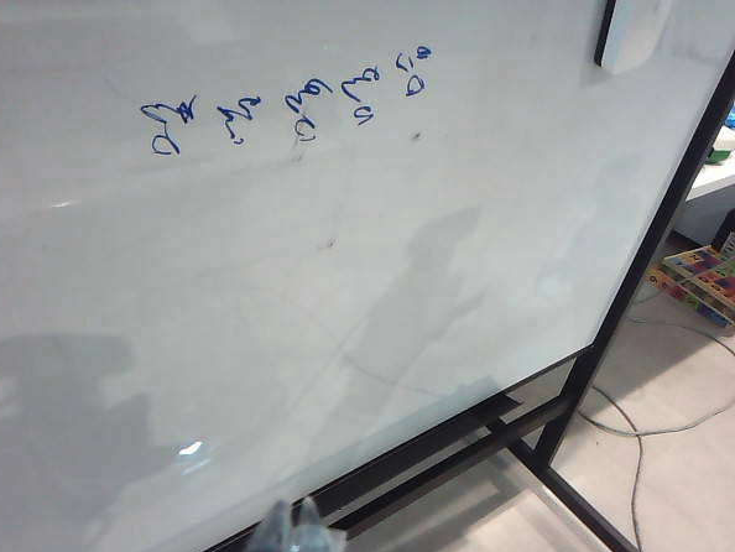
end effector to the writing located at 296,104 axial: 0.357 m.
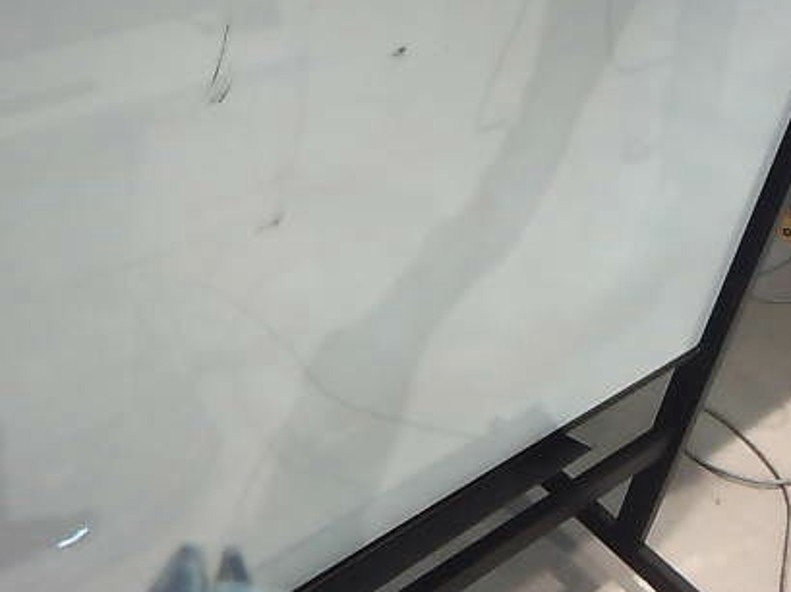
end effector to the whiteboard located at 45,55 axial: 0.301 m.
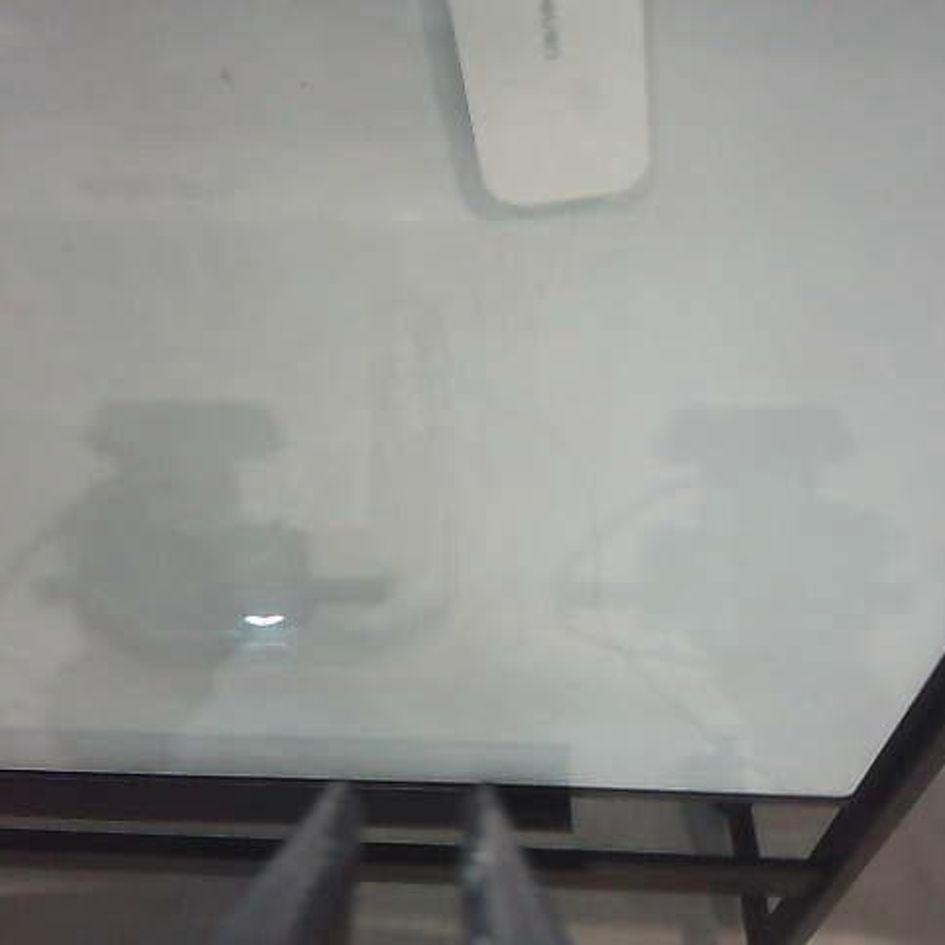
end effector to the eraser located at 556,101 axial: 0.293 m.
